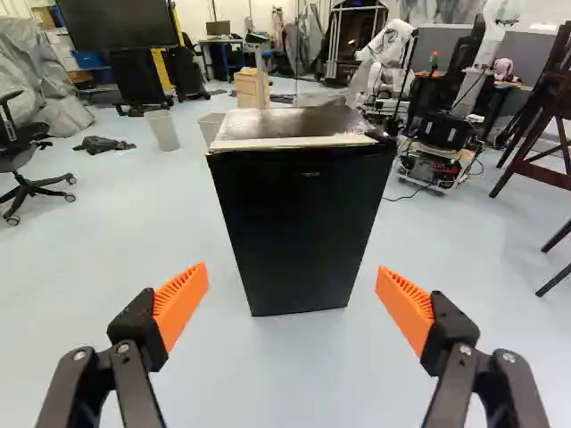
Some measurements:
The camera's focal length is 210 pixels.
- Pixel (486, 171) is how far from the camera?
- about 85.4 in
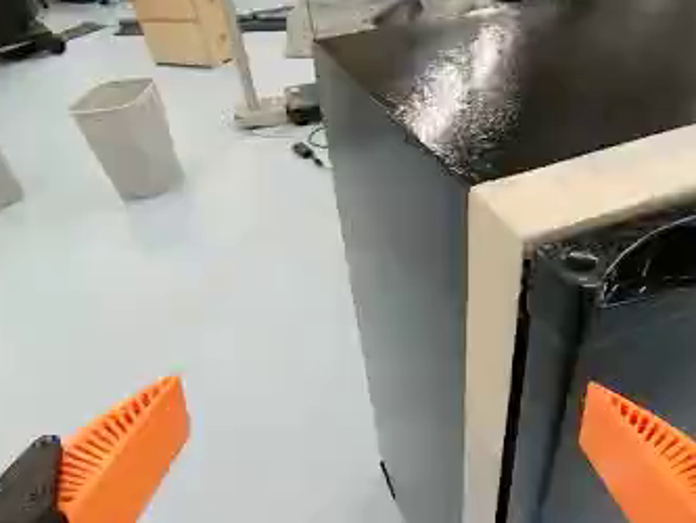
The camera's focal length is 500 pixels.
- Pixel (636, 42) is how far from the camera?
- about 15.2 in
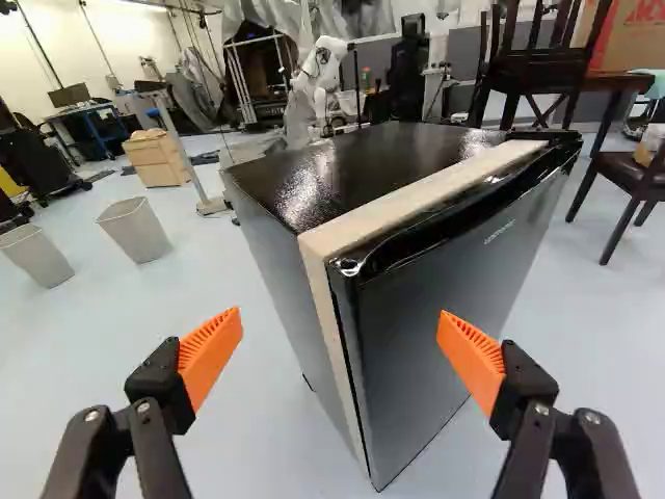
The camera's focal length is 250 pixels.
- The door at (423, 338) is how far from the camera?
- about 13.5 in
